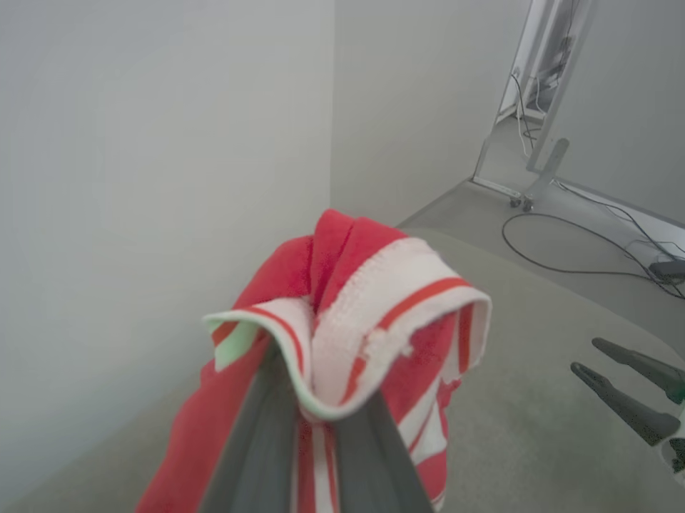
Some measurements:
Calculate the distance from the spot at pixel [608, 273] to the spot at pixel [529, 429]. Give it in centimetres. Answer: about 118.3 centimeters
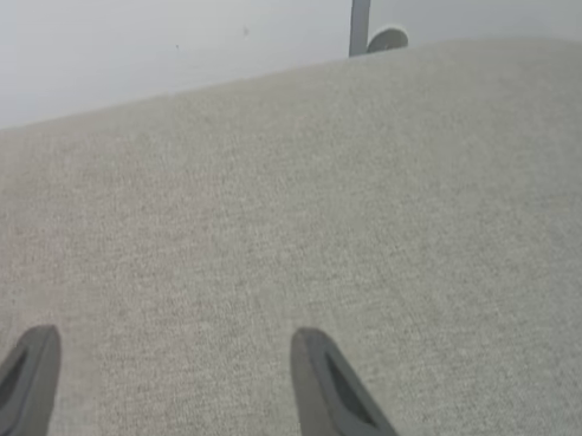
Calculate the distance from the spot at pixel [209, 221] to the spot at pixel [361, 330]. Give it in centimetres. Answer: about 9.1 centimeters
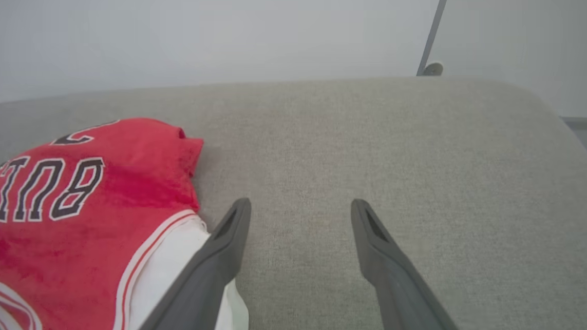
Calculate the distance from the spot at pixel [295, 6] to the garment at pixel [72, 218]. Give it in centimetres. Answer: about 45.0 centimeters
